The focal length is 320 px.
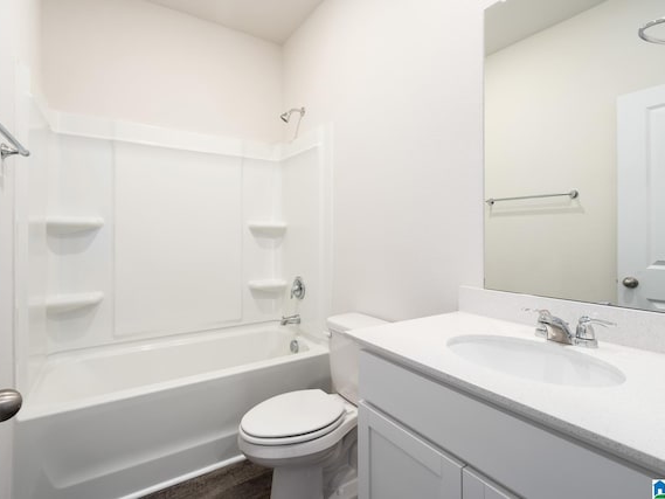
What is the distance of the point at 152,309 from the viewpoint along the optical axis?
2.14 metres

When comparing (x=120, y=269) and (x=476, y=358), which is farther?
(x=120, y=269)

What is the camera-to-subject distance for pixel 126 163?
2049 millimetres

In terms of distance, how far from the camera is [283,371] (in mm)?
1810

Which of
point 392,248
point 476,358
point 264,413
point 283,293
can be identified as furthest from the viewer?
point 283,293

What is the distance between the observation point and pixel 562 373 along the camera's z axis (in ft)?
2.97

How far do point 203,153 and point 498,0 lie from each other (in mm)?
1892

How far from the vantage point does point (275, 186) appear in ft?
8.60

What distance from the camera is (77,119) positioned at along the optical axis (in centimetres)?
191

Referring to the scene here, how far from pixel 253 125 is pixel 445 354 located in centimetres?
234

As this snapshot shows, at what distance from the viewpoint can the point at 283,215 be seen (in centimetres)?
259

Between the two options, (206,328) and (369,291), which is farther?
(206,328)

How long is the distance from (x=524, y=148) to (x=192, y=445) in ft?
6.41

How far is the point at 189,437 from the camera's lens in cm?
158

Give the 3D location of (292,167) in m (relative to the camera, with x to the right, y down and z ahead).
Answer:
(-0.30, -0.62, 2.46)

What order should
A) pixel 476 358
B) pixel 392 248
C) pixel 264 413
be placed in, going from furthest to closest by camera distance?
pixel 392 248
pixel 264 413
pixel 476 358

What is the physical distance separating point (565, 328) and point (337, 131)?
1.58 meters

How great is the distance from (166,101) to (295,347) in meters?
1.92

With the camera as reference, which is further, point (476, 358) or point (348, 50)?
point (348, 50)

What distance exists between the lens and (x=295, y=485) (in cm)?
132

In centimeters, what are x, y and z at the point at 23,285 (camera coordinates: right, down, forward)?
(-130, 15, 135)

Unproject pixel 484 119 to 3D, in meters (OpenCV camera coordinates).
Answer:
(0.57, -0.49, 1.24)

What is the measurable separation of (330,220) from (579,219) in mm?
1317
